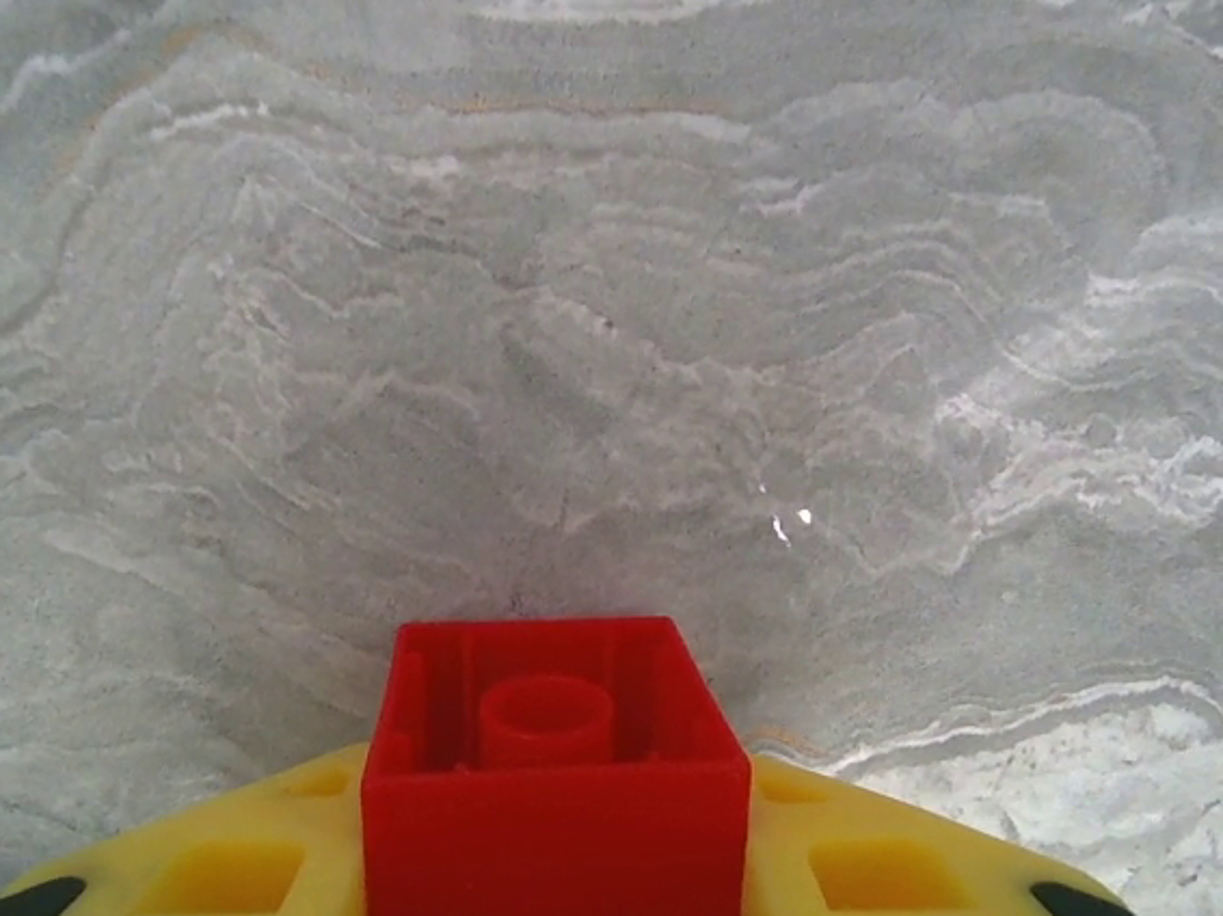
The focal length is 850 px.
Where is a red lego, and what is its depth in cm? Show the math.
Location: (558, 774)
Endpoints: (364, 806), (748, 806)
Span in pixels = 748 - 364 = 384 px
True span: about 3.1 cm
Distance = focal length * true span / span in pixels = 850 * 3.1 / 384 = 6.9 cm
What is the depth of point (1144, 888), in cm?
12.4
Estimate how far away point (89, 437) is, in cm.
8.7
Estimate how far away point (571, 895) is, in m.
0.069
